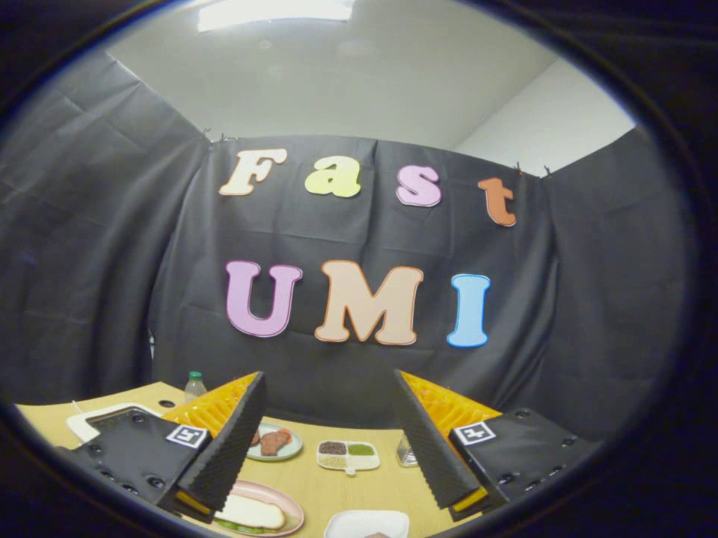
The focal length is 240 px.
1. How much farther off is the spot at <313, 113> than the pale green plate at <292, 448>, in meters? Round it. Number only.
1.3
2. What is the range offset of the spot at <144, 288> behind the small divided dish at <348, 455>, in meters? Round it. Number only.
0.3
3. What's the spatial distance between the bottle at <194, 382> and the pale green plate at <292, 448>, in meters? Round it. Number only.
0.3
4. What's the distance from my viewpoint to the bottle at <194, 382>, in meters? Round it. Number only.
0.4
5. If I drew a straight line from the small divided dish at <348, 455> to the spot at <313, 113>, how long would it be, in meters? Round it. Number only.
2.6
6. I'd like the distance from the camera to the spot at <238, 121>. Report lengths in meters. Round it. Number only.
1.7
